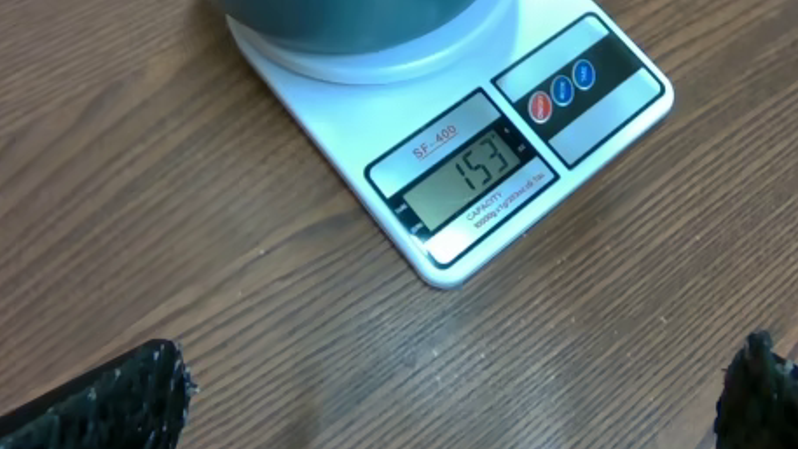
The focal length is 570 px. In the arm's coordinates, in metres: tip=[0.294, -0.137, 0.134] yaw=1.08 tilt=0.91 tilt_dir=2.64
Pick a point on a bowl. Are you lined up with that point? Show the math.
Bowl: pixel (355, 16)
Going straight down, the gripper lands at: (452, 417)
Gap right in the image ≈ -0.037 m
Gap up in the image ≈ 0.124 m
Image right, in the arm's axes = (cos(yaw), sin(yaw)) = (cos(1.08), sin(1.08)) = (0.471, 0.882)
Image up, in the arm's axes = (-sin(yaw), cos(yaw)) = (-0.882, 0.471)
Move = gap right * image right + gap up * image up = -0.037 * (0.471, 0.882) + 0.124 * (-0.882, 0.471) = (-0.127, 0.026) m
New position = tip + move = (0.294, -0.137) + (-0.127, 0.026) = (0.167, -0.111) m
Distance to move = sqrt((-0.127)^2 + 0.026^2) = 0.130 m
Lined up (within 0.02 m)? 0.130 >= 0.02, so no
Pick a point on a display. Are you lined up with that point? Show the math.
Display: pixel (484, 161)
Going straight down, the gripper lands at: (452, 417)
Gap right in the image ≈ 0.012 m
Gap up in the image ≈ 0.103 m
Image right, in the arm's axes = (cos(yaw), sin(yaw)) = (cos(1.08), sin(1.08)) = (0.471, 0.882)
Image up, in the arm's axes = (-sin(yaw), cos(yaw)) = (-0.882, 0.471)
Move = gap right * image right + gap up * image up = 0.012 * (0.471, 0.882) + 0.103 * (-0.882, 0.471) = (-0.085, 0.059) m
New position = tip + move = (0.294, -0.137) + (-0.085, 0.059) = (0.209, -0.078) m
Distance to move = sqrt((-0.085)^2 + 0.059^2) = 0.103 m
Lined up (within 0.02 m)? 0.103 >= 0.02, so no
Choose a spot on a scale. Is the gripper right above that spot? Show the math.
Scale: pixel (465, 124)
Going straight down, the gripper lands at: (452, 417)
Gap right in the image ≈ 0.003 m
Gap up in the image ≈ 0.120 m
Image right, in the arm's axes = (cos(yaw), sin(yaw)) = (cos(1.08), sin(1.08)) = (0.471, 0.882)
Image up, in the arm's axes = (-sin(yaw), cos(yaw)) = (-0.882, 0.471)
Move = gap right * image right + gap up * image up = 0.003 * (0.471, 0.882) + 0.120 * (-0.882, 0.471) = (-0.104, 0.059) m
New position = tip + move = (0.294, -0.137) + (-0.104, 0.059) = (0.190, -0.078) m
Distance to move = sqrt((-0.104)^2 + 0.059^2) = 0.120 m
Lined up (within 0.02 m)? 0.120 >= 0.02, so no
